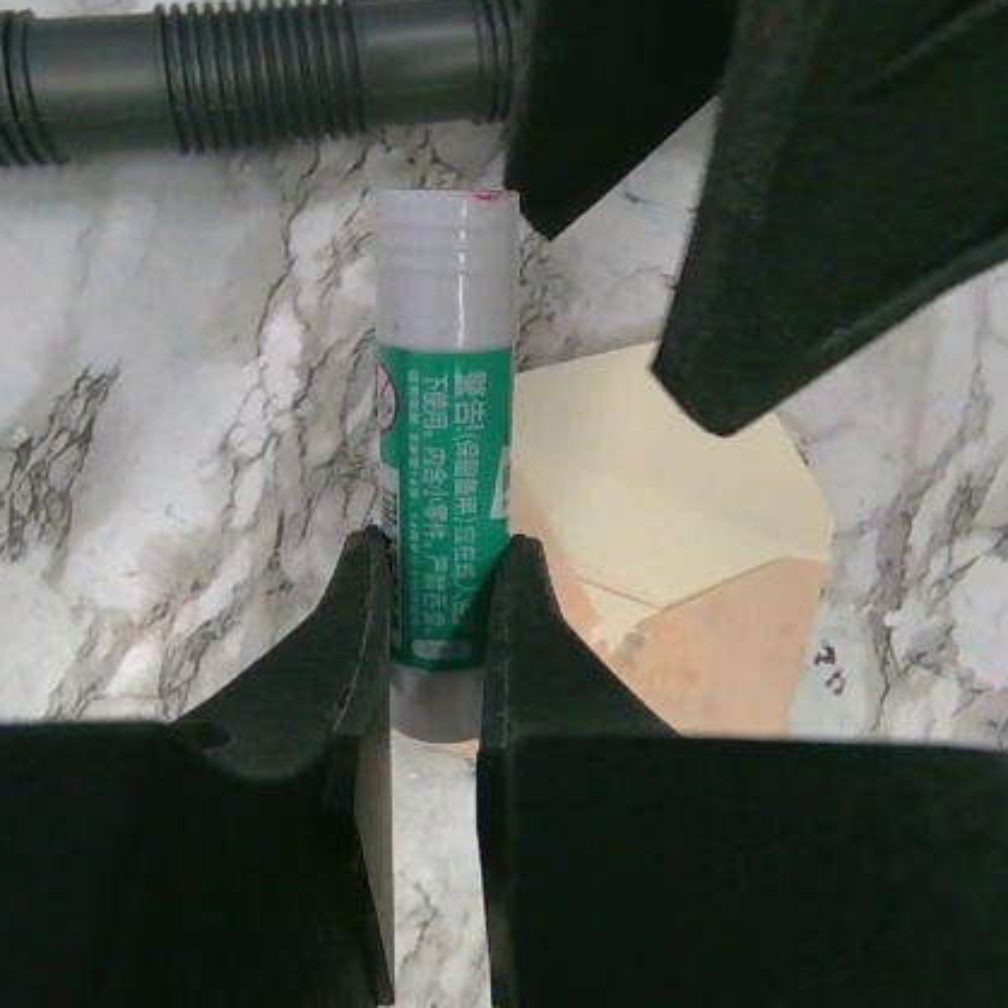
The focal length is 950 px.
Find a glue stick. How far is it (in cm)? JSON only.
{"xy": [446, 328], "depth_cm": 12.4}
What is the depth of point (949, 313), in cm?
40.1
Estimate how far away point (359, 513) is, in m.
0.333
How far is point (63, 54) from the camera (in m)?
0.278
